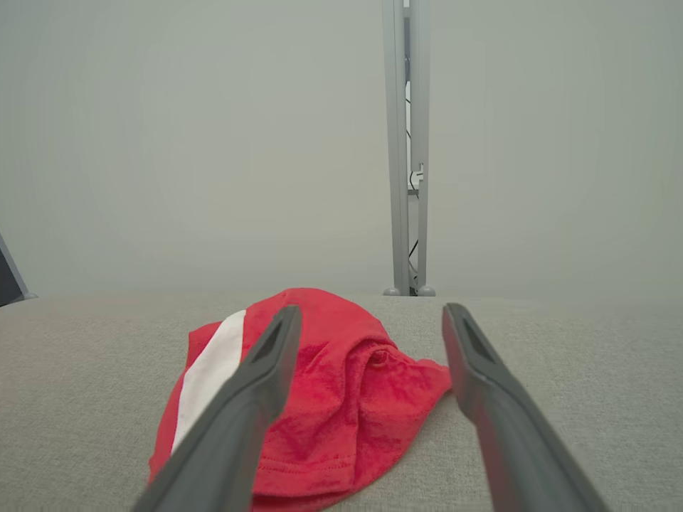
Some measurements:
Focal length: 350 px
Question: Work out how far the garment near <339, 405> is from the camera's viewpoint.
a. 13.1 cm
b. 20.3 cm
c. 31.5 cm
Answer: b

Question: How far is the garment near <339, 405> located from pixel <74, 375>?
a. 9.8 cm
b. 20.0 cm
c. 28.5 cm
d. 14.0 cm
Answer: c

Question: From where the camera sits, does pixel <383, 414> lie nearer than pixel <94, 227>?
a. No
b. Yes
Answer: b

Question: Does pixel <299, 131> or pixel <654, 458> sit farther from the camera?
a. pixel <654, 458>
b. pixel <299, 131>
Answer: b

